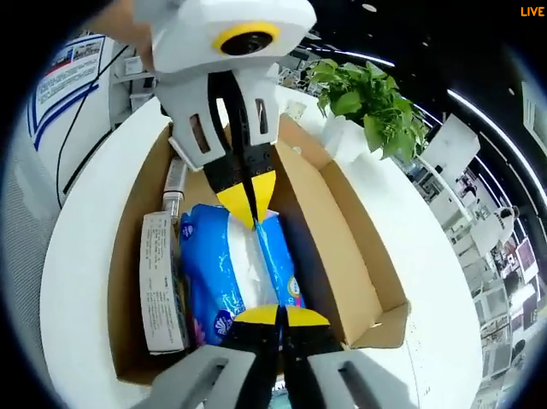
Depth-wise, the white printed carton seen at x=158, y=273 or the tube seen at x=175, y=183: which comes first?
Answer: the white printed carton
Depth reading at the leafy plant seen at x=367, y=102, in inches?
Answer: 13 inches
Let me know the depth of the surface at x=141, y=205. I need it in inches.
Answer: 5 inches
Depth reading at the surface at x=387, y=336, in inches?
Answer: 4 inches
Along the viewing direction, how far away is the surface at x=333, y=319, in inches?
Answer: 4 inches
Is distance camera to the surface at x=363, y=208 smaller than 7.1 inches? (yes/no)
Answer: no
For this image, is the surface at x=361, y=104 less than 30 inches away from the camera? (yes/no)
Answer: yes
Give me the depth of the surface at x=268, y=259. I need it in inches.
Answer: 5 inches
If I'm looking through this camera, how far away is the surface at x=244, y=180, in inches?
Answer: 5 inches
